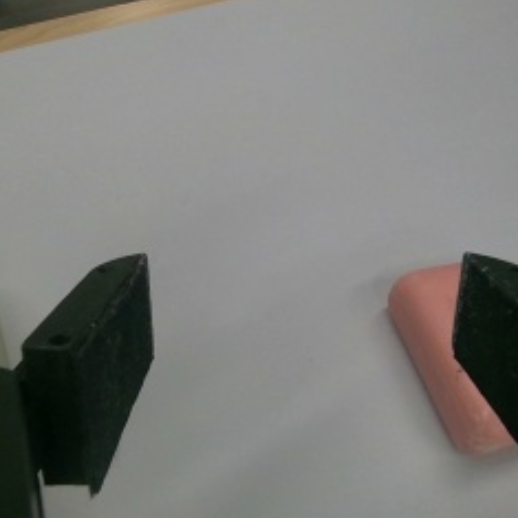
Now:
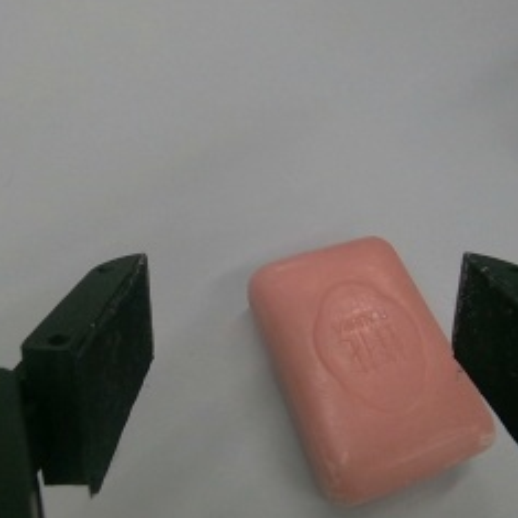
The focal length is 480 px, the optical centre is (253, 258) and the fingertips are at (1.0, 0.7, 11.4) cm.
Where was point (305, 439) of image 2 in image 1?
[447, 402]
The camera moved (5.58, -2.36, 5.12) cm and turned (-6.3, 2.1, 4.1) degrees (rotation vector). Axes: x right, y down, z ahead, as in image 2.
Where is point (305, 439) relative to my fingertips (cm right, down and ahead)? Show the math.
In image 1: (447, 402)
Lens distortion: small
With the camera's turn undone = (447, 402) rotated by (6.3, -2.1, -4.1) degrees = (430, 332)
Shift in x = 430 - 305 = 125 px
Pixels from centre = 430 - 253 = 177 px
Depth = (focal length × move right - pixels from centre × move ahead) / shift = (480 × 5.58 - 177 × 5.12) / 125 = (2678.4 - 906.24) / 125 = 1772.16 / 125 = 14.2 cm
Right of the camera = (x - centre x) × depth / focal length = (305 - 253) × 14.2 / 480 = 1.5 cm
Down from the camera = (y - centre y) × depth / focal length = (439 - 258) × 14.2 / 480 = 5.4 cm
Offset = (right, down, depth) - fingertips = (1.5, 5.4, 14.2) - (1.0, 0.7, 11.4) = (0.5, 4.7, 2.8) cm
Between the fingers? no
